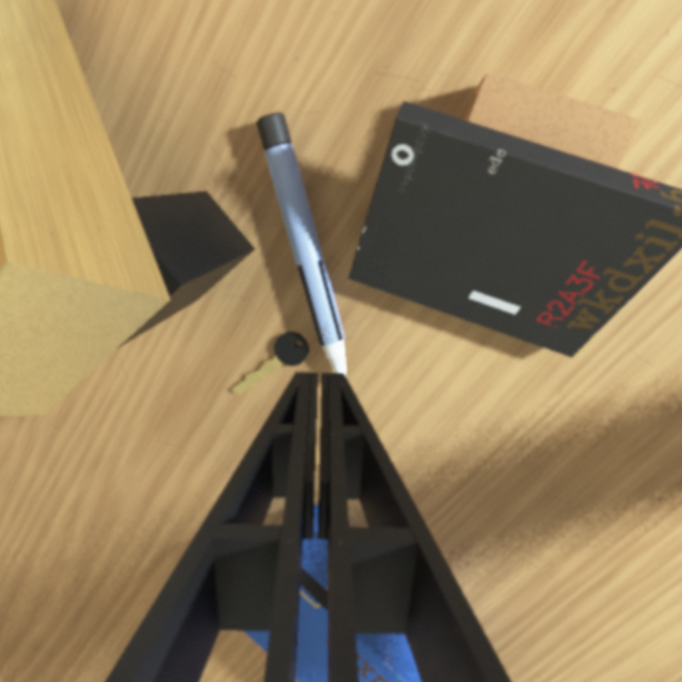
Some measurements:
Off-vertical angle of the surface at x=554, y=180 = 61 deg
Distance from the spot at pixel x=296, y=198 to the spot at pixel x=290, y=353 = 0.080 metres
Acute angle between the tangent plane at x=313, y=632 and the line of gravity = 90 deg
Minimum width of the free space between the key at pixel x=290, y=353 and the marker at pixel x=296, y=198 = 0.008 metres
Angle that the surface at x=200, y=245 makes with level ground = 90 deg
